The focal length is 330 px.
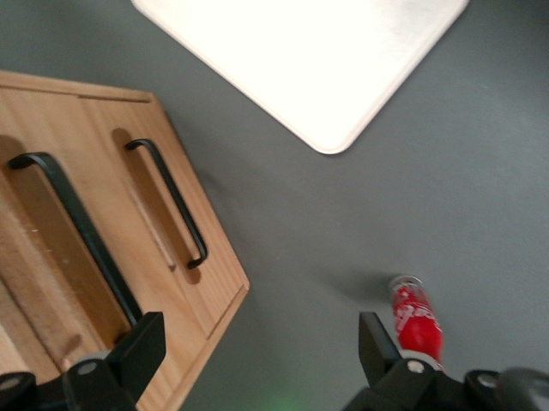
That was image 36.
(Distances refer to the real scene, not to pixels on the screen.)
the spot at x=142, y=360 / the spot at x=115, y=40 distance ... 52 centimeters.
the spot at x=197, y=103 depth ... 49 centimeters.
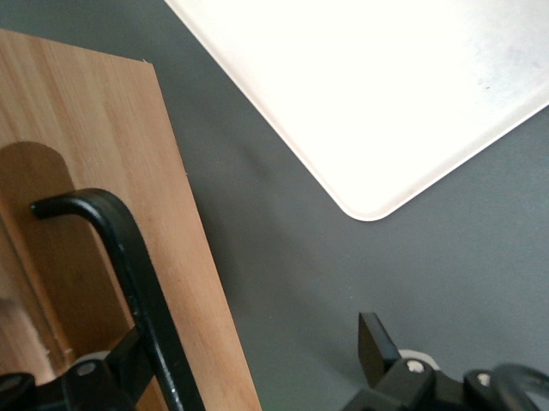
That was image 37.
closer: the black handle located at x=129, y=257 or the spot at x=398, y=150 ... The black handle located at x=129, y=257.
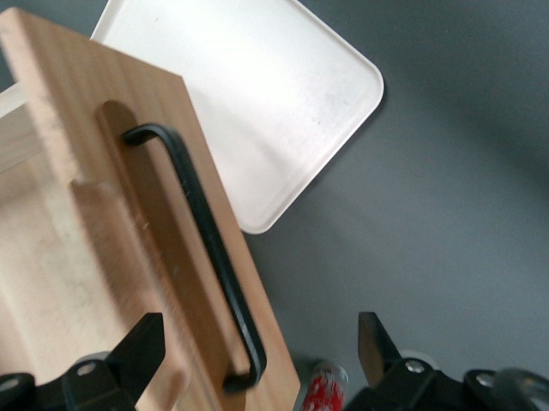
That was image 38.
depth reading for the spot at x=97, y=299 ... 28 centimeters.
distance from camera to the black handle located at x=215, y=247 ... 19 centimeters.
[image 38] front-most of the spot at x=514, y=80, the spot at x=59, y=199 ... The spot at x=59, y=199.
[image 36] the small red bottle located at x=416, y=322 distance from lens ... 39 centimeters.
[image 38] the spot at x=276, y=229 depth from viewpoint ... 46 centimeters.
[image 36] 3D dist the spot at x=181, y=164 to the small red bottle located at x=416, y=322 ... 38 centimeters.
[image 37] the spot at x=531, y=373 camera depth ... 36 centimeters.
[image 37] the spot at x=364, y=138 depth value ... 34 centimeters.
